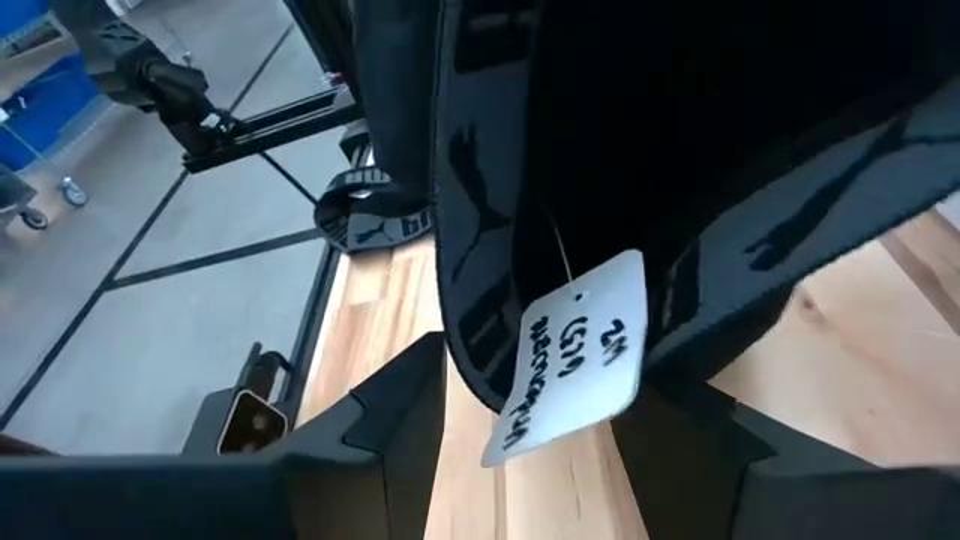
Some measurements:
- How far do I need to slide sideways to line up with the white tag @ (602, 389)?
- 0.9 centimetres to the right
